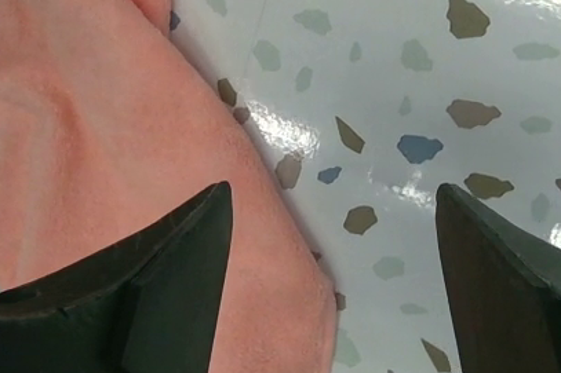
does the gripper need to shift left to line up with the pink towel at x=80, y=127 Yep.
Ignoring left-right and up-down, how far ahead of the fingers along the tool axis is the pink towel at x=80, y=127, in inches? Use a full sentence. The remaining forward travel before the fingers are even with the pink towel at x=80, y=127 is 3.8 inches.
